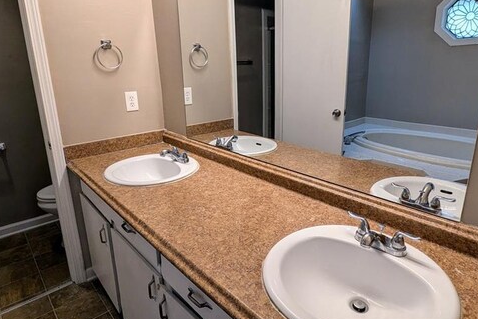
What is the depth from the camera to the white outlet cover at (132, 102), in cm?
195.5
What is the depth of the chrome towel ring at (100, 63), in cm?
179.9
